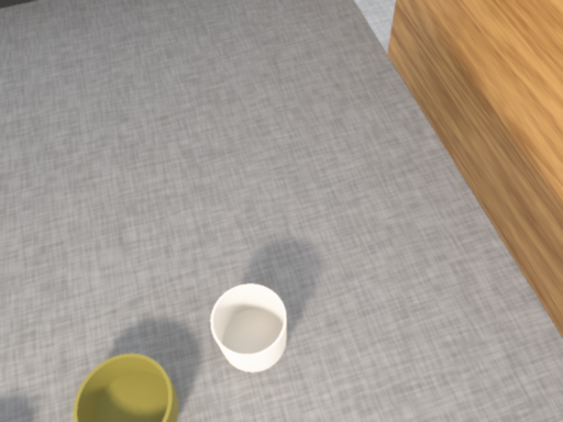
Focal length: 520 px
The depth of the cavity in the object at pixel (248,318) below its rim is 6 cm.
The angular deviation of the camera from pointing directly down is 32°.
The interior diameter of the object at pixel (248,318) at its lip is 7 cm.
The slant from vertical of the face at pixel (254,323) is 90°.
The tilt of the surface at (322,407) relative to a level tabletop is 0°.
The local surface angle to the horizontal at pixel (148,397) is 0°.
